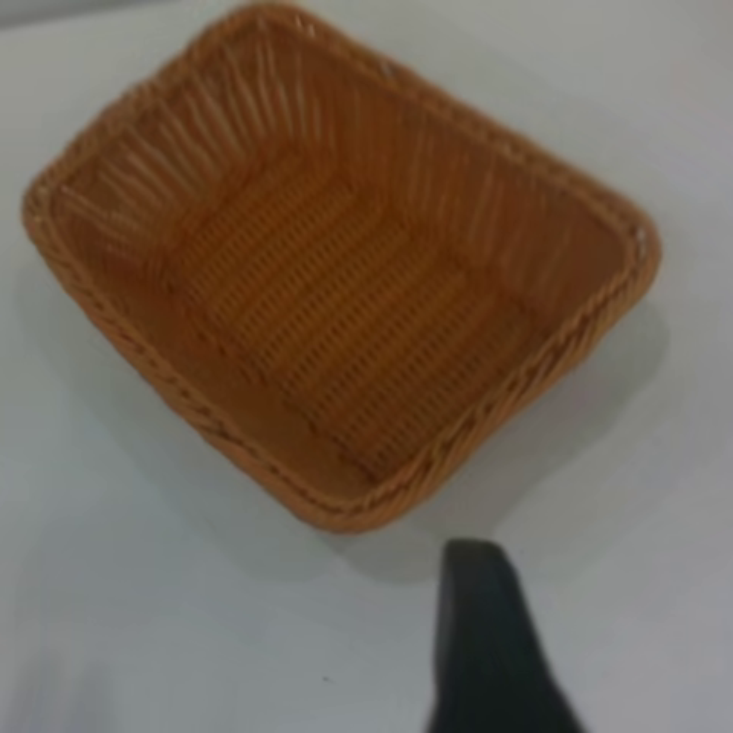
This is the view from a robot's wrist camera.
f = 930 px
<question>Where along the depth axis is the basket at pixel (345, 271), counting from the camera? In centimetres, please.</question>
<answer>approximately 53 centimetres</answer>
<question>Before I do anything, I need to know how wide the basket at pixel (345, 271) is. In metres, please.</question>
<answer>approximately 0.21 metres</answer>
